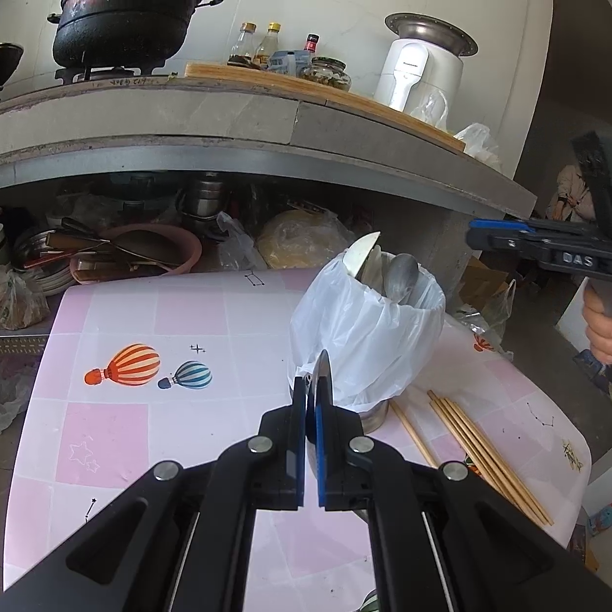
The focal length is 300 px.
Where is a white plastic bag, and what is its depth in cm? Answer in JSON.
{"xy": [358, 338], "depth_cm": 22.0}
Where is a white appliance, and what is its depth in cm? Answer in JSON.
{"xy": [412, 72], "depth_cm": 53.4}
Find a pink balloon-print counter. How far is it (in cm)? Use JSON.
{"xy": [113, 432], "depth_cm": 23.1}
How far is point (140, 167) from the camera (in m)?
0.302
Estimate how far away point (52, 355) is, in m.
0.264
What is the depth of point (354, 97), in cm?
30.9
